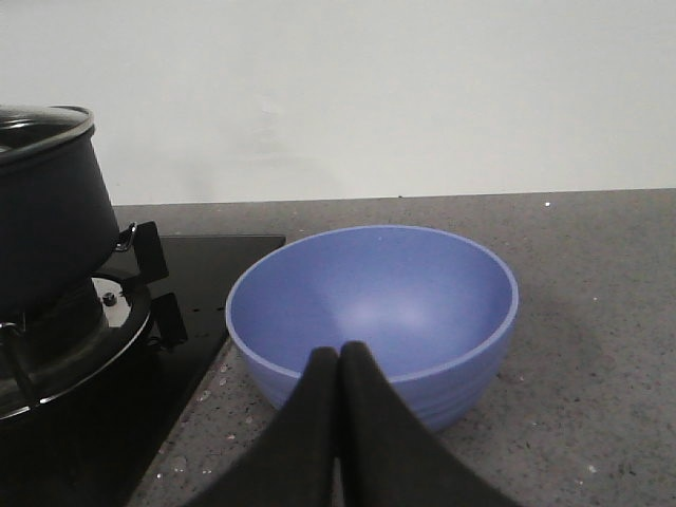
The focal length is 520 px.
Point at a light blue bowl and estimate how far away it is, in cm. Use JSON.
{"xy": [428, 296], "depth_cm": 32.9}
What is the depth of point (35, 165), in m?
0.282
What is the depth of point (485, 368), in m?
0.225
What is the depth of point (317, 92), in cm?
54.4
